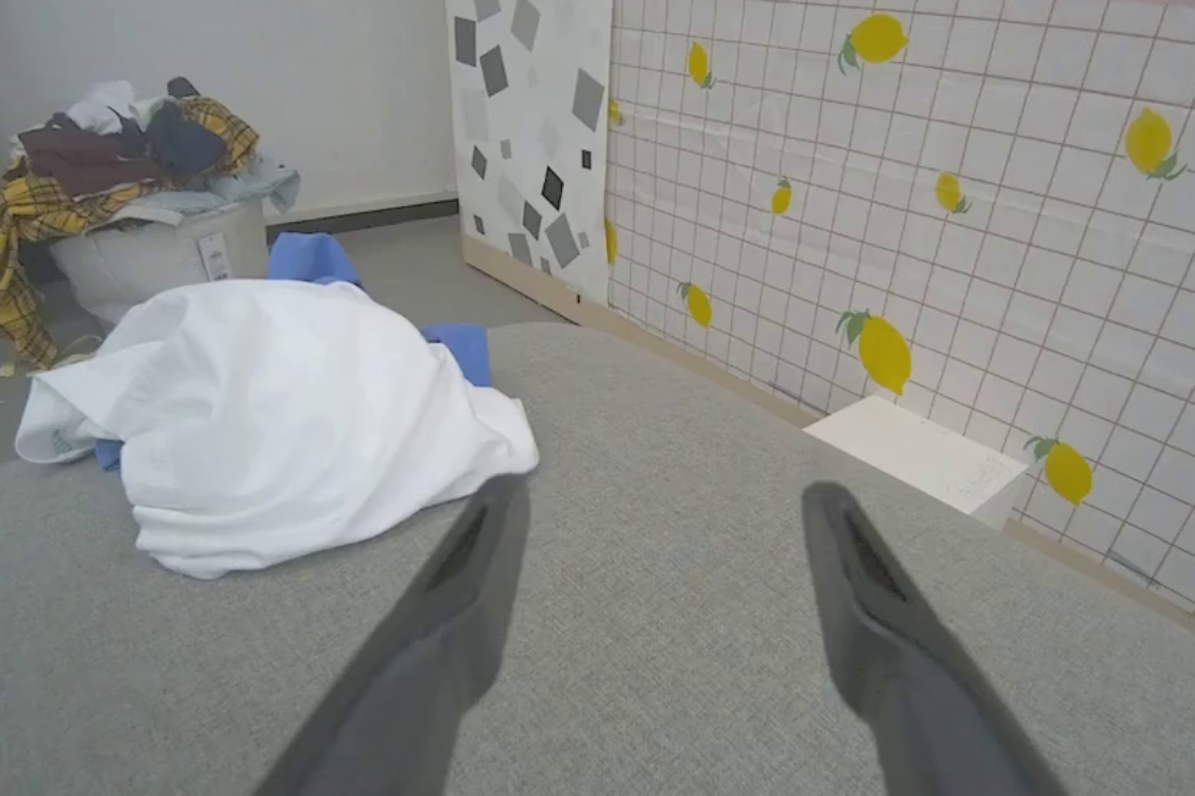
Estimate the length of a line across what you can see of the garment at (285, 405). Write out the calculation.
True size ≈ 21.5 cm
Opposite edges: (114, 474), (481, 327)
Size in the image = sqrt((481 - 114)^2 + (474 - 327)^2) = 395 px
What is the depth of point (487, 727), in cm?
25.5
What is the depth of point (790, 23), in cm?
88.8
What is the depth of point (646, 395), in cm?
48.8
